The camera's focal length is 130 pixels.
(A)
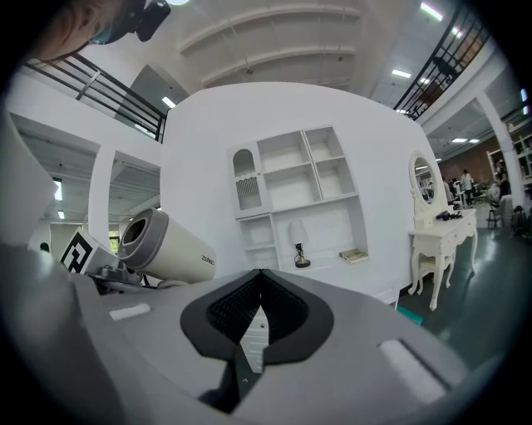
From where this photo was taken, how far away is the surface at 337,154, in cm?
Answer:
The z-distance from the camera to the surface at 337,154 is 95.1 centimeters.
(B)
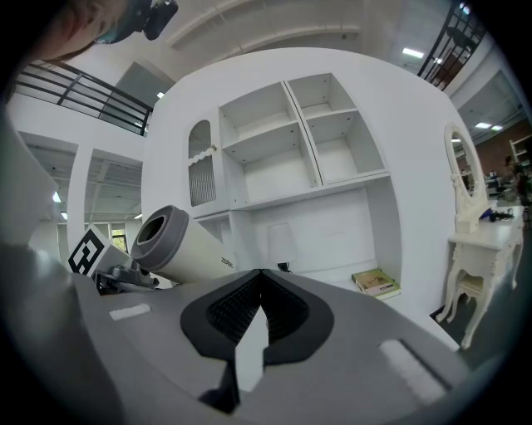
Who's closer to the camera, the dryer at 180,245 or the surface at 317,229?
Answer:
Comparing how far the dryer at 180,245 and the surface at 317,229 are from the camera, the nearer is the dryer at 180,245.
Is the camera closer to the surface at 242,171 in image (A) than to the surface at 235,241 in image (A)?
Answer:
Yes
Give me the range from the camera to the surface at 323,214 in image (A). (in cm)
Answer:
From the lens, the surface at 323,214 in image (A) is about 110.2 centimeters away.
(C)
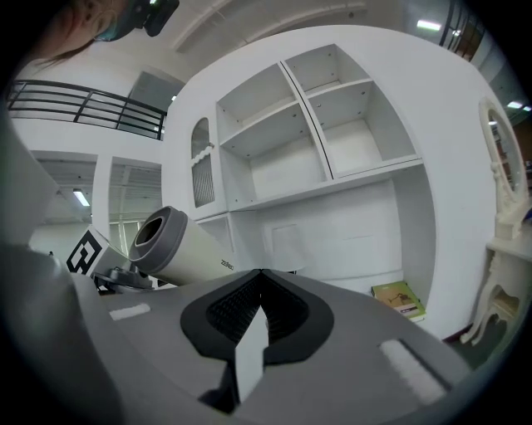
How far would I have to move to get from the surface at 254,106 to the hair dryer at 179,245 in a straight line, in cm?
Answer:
The straight-line distance between the surface at 254,106 and the hair dryer at 179,245 is 86.8 centimeters.
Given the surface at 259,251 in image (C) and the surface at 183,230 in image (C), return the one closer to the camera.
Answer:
Of the surface at 259,251 in image (C) and the surface at 183,230 in image (C), nearest the camera position is the surface at 183,230 in image (C).
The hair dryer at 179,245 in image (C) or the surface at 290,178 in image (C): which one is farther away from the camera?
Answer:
For the hair dryer at 179,245 in image (C) versus the surface at 290,178 in image (C), the deeper object is the surface at 290,178 in image (C).
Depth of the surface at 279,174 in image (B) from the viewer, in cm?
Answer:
As far as I can tell, the surface at 279,174 in image (B) is 73.2 centimeters from the camera.
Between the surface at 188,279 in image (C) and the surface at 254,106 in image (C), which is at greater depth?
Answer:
Comparing how far the surface at 188,279 in image (C) and the surface at 254,106 in image (C) are from the camera, the farther is the surface at 254,106 in image (C).
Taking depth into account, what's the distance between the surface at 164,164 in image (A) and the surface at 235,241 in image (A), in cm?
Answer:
The actual distance between the surface at 164,164 in image (A) and the surface at 235,241 in image (A) is close to 170.4 centimeters.
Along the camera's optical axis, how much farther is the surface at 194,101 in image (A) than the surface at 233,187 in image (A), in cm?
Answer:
Measured from the camera, the surface at 194,101 in image (A) sits behind the surface at 233,187 in image (A) by 56.5 centimeters.
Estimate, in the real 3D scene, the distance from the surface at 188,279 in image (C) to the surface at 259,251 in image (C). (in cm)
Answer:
A string stretched from the surface at 188,279 in image (C) to the surface at 259,251 in image (C) would measure 55.6 centimeters.
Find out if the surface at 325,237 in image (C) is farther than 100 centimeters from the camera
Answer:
No
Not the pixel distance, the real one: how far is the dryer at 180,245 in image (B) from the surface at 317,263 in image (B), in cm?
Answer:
A string stretched from the dryer at 180,245 in image (B) to the surface at 317,263 in image (B) would measure 73.5 centimeters.
